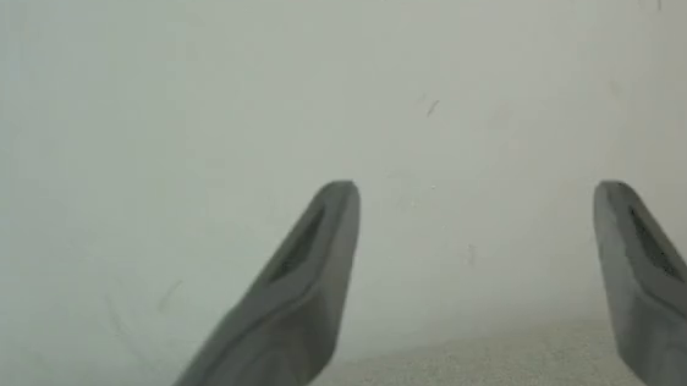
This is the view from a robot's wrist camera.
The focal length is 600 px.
**Question:** Please tell me the depth of point (x=245, y=174) as seen from the camera. Measure in inches.
**Answer:** ~17.6 in

**Question:** Need depth of point (x=371, y=192) from the camera. Measure in inches.
**Answer:** ~18.0 in

**Question:** Depth estimate for point (x=422, y=116), please. Measure in inches.
**Answer:** ~17.1 in

**Question:** distance camera point (x=566, y=156)
Measure in inches.
**Answer:** ~17.8 in

**Question:** depth of point (x=424, y=315)
Measure in inches.
**Answer:** ~19.9 in

**Question:** How far back from the lens is point (x=182, y=114), in inches?
**Answer:** ~16.8 in

**Question:** Along the viewing direction, how far away is point (x=599, y=134), in inches?
**Answer:** ~17.5 in

